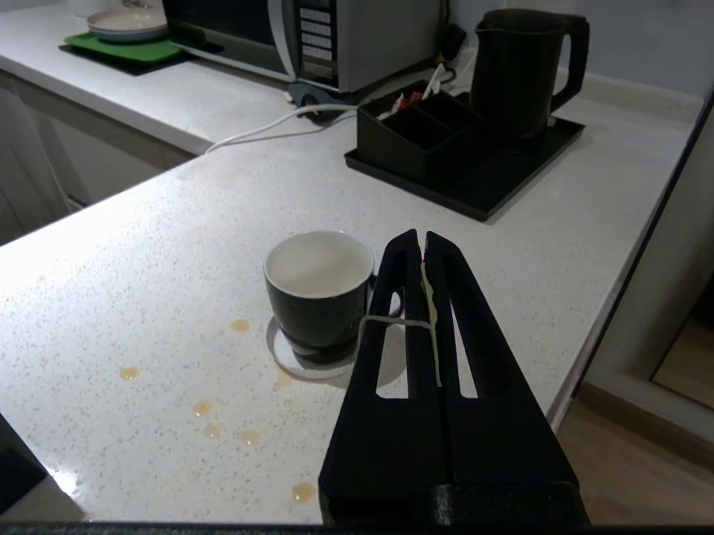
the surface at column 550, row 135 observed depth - 784mm
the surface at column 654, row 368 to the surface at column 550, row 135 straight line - 737mm
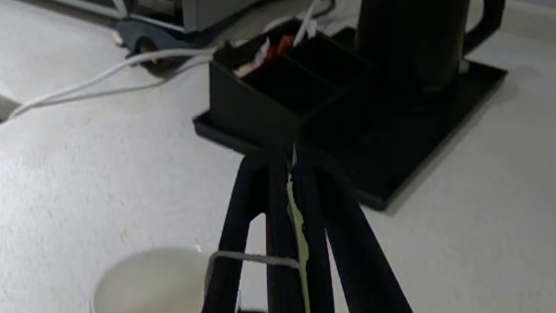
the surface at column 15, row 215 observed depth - 579mm
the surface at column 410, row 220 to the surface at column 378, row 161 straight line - 90mm
